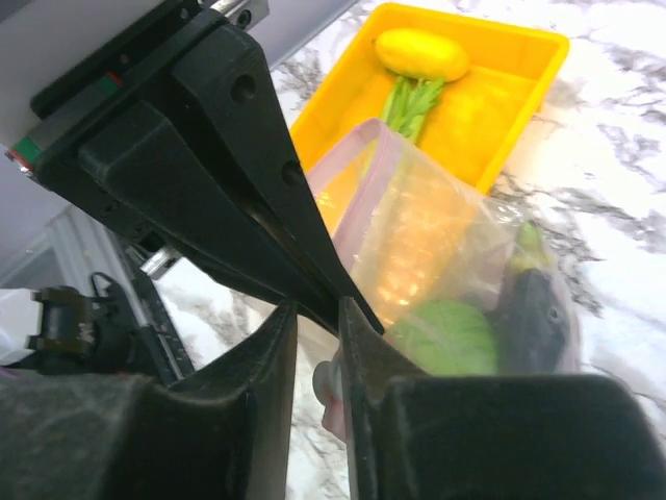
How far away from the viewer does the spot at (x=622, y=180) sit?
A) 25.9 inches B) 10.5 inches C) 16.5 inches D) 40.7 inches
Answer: C
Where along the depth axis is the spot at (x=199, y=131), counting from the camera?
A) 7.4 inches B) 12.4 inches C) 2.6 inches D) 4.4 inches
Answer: D
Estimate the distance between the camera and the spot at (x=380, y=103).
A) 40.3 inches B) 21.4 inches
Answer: B
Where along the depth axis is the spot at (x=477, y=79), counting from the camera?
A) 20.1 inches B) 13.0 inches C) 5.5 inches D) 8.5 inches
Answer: A
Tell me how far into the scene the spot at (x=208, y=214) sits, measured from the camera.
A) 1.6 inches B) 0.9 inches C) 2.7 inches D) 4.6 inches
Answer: D
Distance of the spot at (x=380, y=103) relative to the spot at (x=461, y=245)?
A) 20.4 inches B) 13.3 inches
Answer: B
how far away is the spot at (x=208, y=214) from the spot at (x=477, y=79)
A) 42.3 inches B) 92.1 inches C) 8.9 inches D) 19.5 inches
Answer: D
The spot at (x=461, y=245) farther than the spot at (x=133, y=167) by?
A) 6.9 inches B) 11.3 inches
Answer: A
